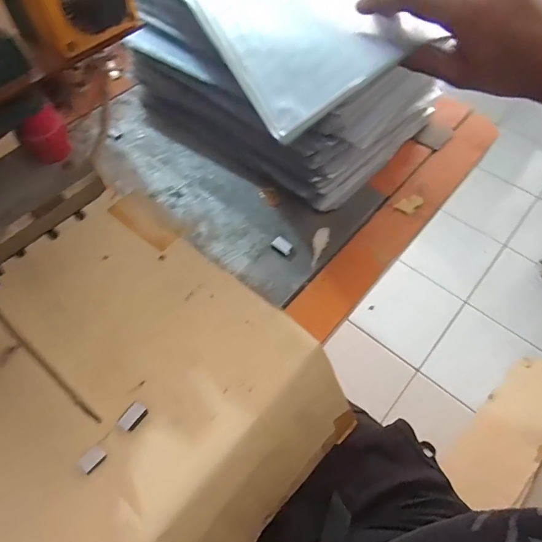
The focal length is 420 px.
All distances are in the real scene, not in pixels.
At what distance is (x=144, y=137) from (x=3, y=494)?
423 mm

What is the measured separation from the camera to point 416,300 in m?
1.355

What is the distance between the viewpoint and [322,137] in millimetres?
415

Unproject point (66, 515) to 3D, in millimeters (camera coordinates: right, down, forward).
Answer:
(-155, 186, 320)

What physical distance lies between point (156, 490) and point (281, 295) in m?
0.202

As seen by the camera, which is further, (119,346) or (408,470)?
(408,470)

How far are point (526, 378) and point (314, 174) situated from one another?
1.069 meters

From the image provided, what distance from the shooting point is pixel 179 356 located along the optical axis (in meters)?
0.385

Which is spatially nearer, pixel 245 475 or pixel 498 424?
pixel 245 475

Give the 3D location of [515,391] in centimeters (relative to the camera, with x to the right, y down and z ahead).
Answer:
(67.5, 33.3, 116.3)

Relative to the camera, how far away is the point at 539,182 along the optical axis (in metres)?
1.589

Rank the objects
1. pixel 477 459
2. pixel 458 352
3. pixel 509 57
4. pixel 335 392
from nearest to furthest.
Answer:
pixel 509 57, pixel 335 392, pixel 477 459, pixel 458 352

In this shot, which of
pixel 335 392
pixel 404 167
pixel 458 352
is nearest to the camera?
pixel 335 392

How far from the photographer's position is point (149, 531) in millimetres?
321

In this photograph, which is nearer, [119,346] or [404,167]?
[119,346]

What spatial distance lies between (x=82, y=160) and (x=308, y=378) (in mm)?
279

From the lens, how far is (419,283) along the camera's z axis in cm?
137.3

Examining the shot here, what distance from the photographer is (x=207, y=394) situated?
0.367m

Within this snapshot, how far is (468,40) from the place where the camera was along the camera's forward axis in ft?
1.068

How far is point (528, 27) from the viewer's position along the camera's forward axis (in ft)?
1.011

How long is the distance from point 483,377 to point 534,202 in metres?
0.760

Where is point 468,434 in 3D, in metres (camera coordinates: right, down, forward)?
(0.510, 0.421, 1.090)

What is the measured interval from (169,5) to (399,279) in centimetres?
108.8
